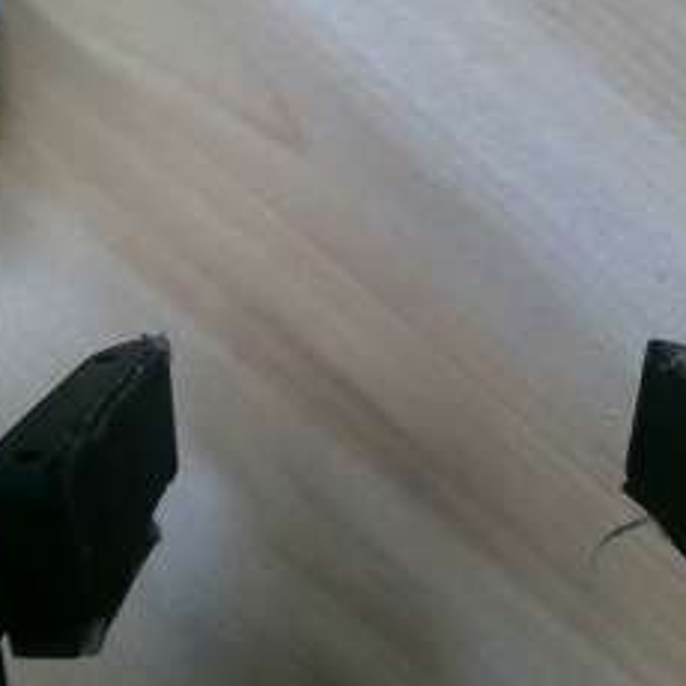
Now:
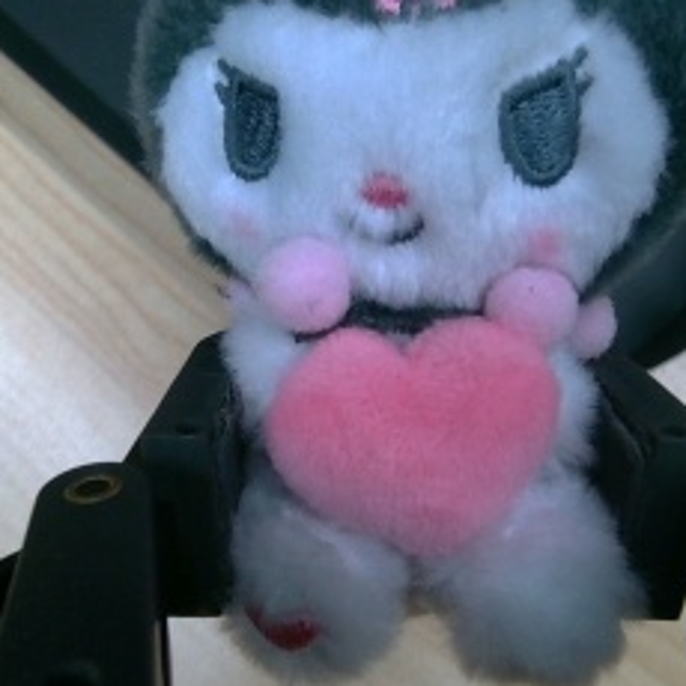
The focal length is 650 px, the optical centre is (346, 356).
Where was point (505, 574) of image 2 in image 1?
out of view
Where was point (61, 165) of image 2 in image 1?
out of view
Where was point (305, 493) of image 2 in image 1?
out of view
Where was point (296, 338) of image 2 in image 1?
out of view
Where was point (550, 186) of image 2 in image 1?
out of view
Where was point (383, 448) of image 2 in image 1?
out of view
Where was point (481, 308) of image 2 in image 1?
out of view
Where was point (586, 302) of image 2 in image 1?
moved
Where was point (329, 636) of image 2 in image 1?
out of view
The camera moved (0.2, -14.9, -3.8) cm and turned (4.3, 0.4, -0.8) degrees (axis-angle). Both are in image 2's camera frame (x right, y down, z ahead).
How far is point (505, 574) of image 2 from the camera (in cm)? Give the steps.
Same point in image 1: out of view, so can't triangulate
Depth ~ 7.3 cm
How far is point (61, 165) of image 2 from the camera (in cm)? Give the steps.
Same point in image 1: out of view, so can't triangulate
Depth ~ 18.3 cm
